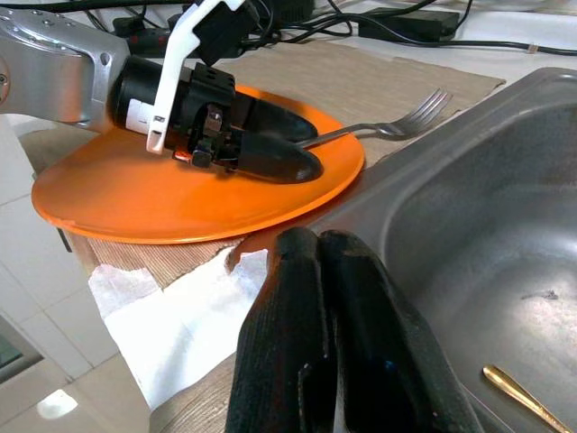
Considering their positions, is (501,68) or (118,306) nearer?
(118,306)

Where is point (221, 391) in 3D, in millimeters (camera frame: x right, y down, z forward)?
(-27, 74, 148)

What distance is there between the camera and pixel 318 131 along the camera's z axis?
306mm

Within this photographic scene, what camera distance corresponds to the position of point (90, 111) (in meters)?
0.231

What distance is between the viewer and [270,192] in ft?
0.816

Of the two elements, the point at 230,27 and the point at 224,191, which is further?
the point at 224,191

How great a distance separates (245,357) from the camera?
0.062 m

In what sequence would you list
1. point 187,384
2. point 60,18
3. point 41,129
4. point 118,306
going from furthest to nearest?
point 41,129, point 60,18, point 118,306, point 187,384

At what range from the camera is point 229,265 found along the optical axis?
8.20 inches

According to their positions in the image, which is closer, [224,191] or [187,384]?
[187,384]

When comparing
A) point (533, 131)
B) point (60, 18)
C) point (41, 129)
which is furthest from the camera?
point (41, 129)

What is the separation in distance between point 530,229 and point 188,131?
1.283 feet

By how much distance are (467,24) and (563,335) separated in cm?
40.4

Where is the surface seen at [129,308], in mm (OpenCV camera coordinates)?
(-83, 51, 191)

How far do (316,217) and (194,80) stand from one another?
117 millimetres

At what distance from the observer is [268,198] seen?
0.798 feet

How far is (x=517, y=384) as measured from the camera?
306 mm

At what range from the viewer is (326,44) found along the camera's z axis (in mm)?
548

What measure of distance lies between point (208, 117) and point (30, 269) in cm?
80.2

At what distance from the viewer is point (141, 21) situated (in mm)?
569

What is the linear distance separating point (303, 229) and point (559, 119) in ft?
1.201

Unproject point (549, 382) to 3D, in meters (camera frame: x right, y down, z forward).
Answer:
(0.231, 0.148, 0.310)

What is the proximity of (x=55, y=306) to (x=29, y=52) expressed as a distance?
2.792 feet
